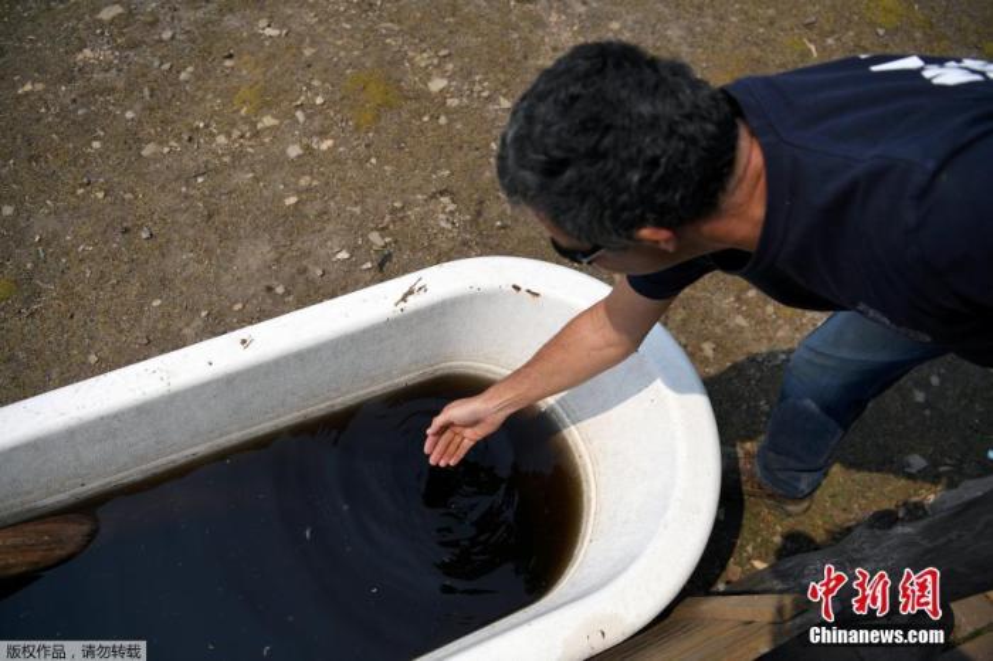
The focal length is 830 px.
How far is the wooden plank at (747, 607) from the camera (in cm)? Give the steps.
Edges: (673, 609), (806, 609)
True span ≈ 25.0 cm
Span in the image = 806 − 673 = 133 px
Depth = focal length × true span ÷ span in the image = 830 × 25.0 ÷ 133 = 156.0 cm
